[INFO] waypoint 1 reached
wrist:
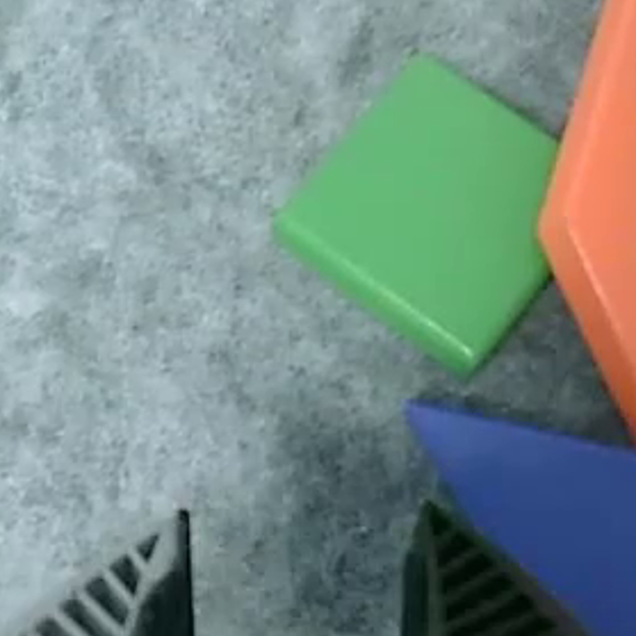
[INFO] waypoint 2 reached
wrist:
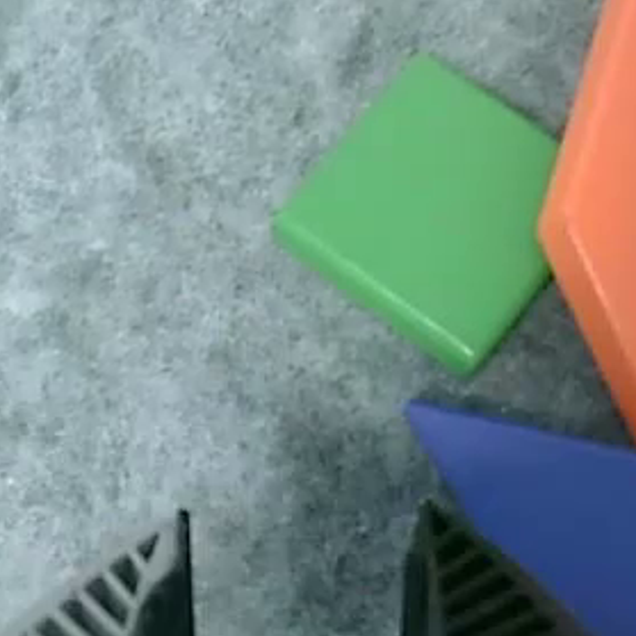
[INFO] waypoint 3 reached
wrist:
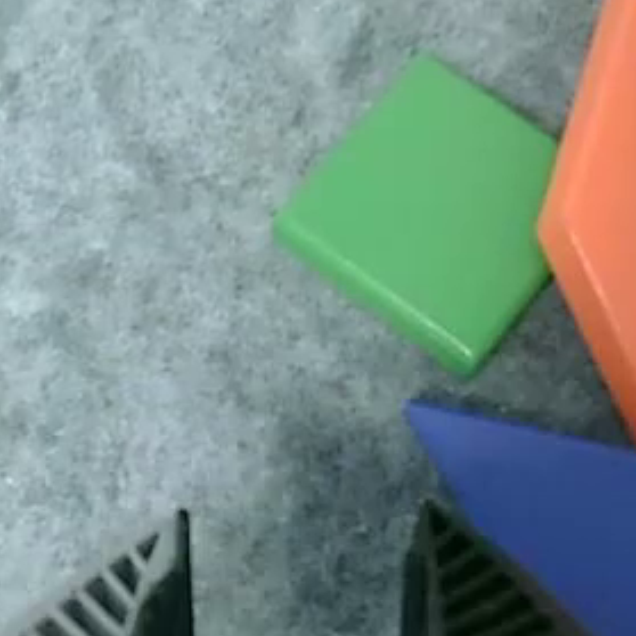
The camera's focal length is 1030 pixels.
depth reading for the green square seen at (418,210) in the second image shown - 13.3 cm
